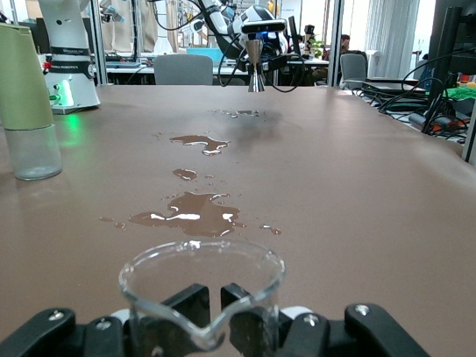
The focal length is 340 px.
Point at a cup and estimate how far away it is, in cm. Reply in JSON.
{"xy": [202, 296], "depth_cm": 13.8}
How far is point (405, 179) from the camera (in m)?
0.562
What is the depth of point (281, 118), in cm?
99.0
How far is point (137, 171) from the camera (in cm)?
58.5
